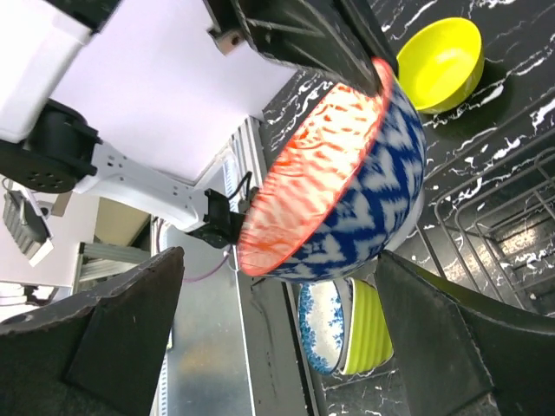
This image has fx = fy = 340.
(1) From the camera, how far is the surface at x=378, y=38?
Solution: 15.2 centimeters
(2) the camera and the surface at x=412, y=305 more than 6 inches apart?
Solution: no
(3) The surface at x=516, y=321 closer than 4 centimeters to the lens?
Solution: no
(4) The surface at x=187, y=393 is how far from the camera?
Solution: 74.0 centimeters
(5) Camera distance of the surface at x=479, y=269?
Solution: 35.5 centimeters
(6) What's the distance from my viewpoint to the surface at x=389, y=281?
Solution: 13.0 centimeters
